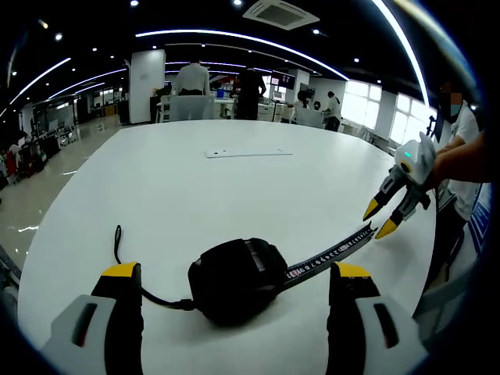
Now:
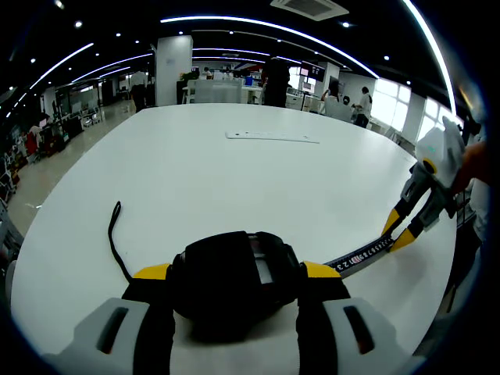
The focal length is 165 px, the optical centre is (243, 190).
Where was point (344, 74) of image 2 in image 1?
[315, 79]
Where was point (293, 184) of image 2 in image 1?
[273, 196]
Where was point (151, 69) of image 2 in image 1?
[124, 85]
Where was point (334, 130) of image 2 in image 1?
[307, 138]
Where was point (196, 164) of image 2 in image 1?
[184, 184]
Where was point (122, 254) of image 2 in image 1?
hidden
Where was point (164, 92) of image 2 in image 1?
[138, 108]
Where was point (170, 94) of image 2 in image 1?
[144, 110]
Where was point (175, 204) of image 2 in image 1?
[172, 223]
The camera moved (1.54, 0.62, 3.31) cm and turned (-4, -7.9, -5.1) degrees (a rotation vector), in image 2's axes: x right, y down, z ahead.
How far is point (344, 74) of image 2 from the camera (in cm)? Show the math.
Same point in image 1: (315, 79)
Lens distortion: too large to triangulate
Depth by eye ≈ 479.7 cm
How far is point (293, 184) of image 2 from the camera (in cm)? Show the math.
Same point in image 1: (273, 196)
Lens distortion: small
Without the rotation = (273, 196) rotated by (4, 7.9, 5.1) degrees = (297, 188)
Shift in x = 297 - 293 = 4 px, too small to triangulate
Depth by eye ≈ 27.1 cm
